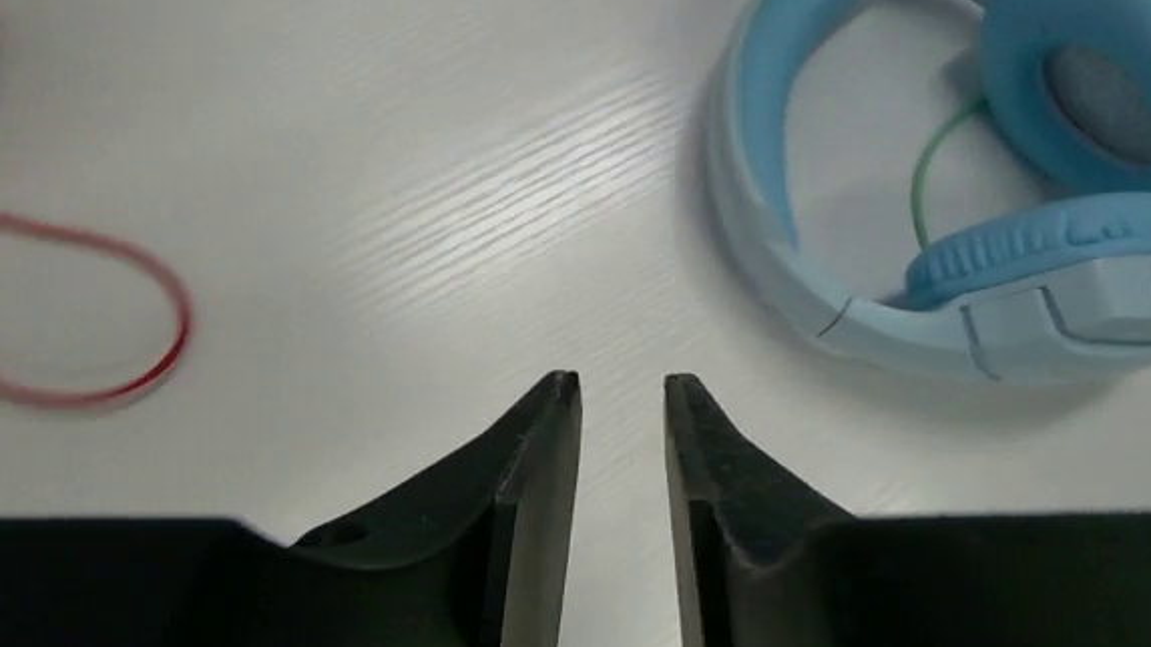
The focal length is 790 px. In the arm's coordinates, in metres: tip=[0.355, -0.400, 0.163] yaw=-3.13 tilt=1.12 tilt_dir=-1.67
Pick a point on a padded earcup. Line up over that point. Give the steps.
Padded earcup: at (1051, 238)
Going straight down, the gripper lands at: (548, 428)
Error right in the image: about 0.151 m
Error up in the image: about 0.056 m
Image right, in the arm's axes = (cos(yaw), sin(yaw)) = (cos(-3.13), sin(-3.13)) = (-1.000, -0.012)
Image up, in the arm's axes = (-sin(yaw), cos(yaw)) = (0.012, -1.000)
Move = error right * image right + error up * image up = 0.151 * (-1.000, -0.012) + 0.056 * (0.012, -1.000) = (-0.150, -0.058) m
New position = tip + move = (0.355, -0.400) + (-0.150, -0.058) = (0.205, -0.458) m
Distance to move = sqrt((-0.150)^2 + (-0.058)^2) = 0.161 m
Lined up before moving (within 0.02 m)? 0.161 >= 0.02, so no
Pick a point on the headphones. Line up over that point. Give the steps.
Headphones: at (1131, 83)
Going straight down, the gripper lands at: (548, 428)
Error right in the image: about 0.203 m
Error up in the image: about 0.122 m
Image right, in the arm's axes = (cos(yaw), sin(yaw)) = (cos(-3.13), sin(-3.13)) = (-1.000, -0.012)
Image up, in the arm's axes = (-sin(yaw), cos(yaw)) = (0.012, -1.000)
Move = error right * image right + error up * image up = 0.203 * (-1.000, -0.012) + 0.122 * (0.012, -1.000) = (-0.202, -0.124) m
New position = tip + move = (0.355, -0.400) + (-0.202, -0.124) = (0.153, -0.524) m
Distance to move = sqrt((-0.202)^2 + (-0.124)^2) = 0.237 m
Lined up before moving (within 0.02 m)? 0.237 >= 0.02, so no
